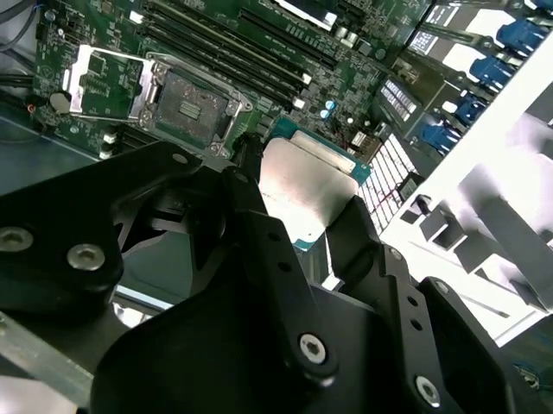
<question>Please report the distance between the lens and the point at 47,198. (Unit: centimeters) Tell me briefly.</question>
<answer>Close to 7.2cm.</answer>
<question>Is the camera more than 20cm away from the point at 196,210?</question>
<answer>No.</answer>
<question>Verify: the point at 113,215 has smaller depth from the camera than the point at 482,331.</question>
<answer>Yes.</answer>
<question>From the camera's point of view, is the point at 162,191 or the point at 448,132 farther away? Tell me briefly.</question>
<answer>The point at 448,132.</answer>
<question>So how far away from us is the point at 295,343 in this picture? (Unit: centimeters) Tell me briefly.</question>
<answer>Roughly 6.2cm.</answer>
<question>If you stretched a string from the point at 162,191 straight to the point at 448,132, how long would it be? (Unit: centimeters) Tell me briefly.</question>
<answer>The distance is about 17.2cm.</answer>
